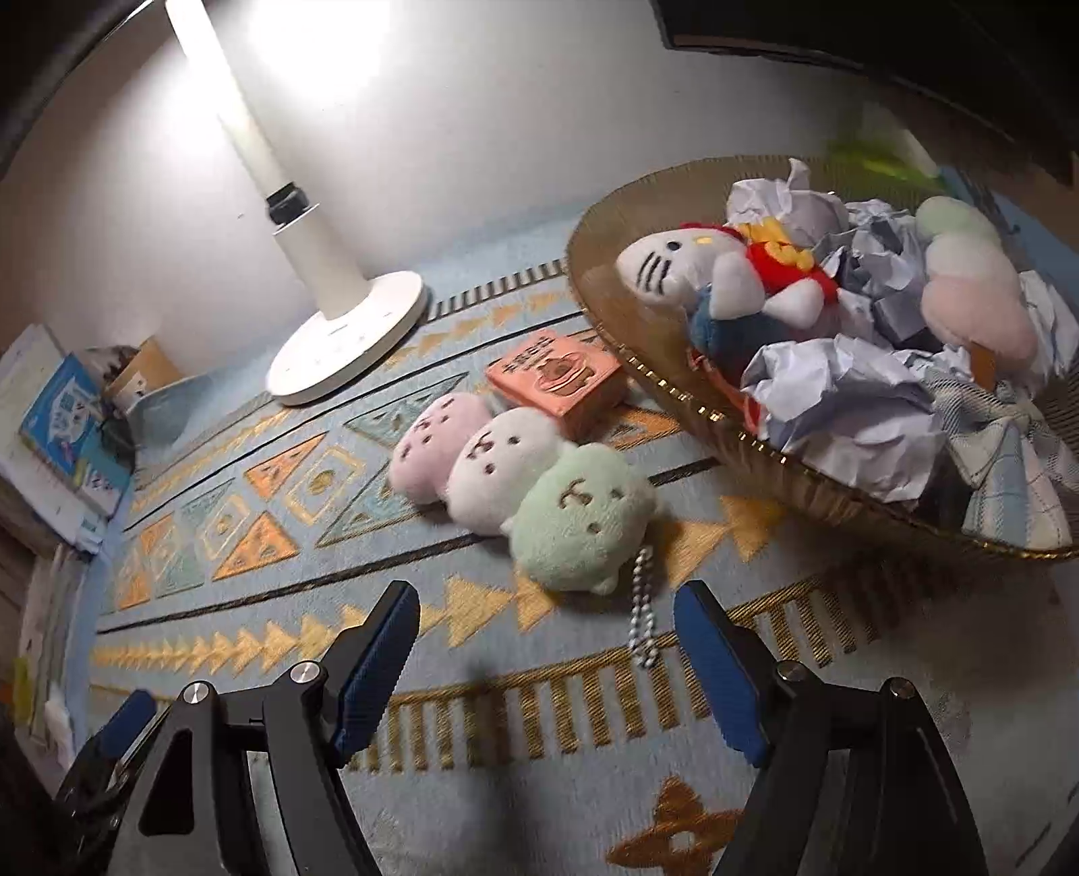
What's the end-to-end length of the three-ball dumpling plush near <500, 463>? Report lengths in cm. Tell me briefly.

Around 5.1 centimeters long.

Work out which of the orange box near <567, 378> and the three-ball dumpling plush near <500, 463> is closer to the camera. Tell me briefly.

Should be the three-ball dumpling plush.

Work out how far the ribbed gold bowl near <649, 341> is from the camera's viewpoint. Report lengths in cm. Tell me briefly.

Roughly 15.5 centimeters from the viewpoint.

